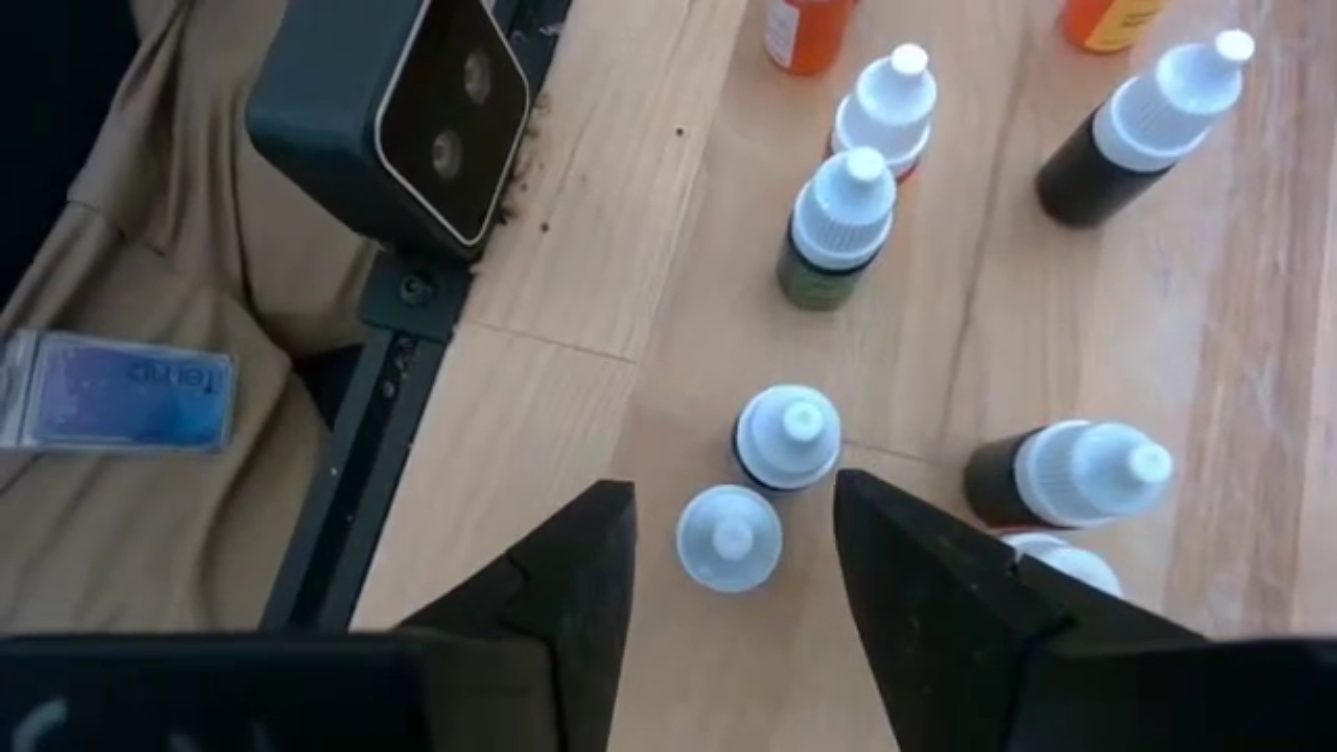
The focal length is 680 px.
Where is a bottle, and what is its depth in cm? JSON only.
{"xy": [1139, 134], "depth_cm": 12.5}
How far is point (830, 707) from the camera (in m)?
0.136
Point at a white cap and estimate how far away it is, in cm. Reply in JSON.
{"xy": [732, 535], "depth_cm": 10.7}
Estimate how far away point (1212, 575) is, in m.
0.137
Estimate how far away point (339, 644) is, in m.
0.035
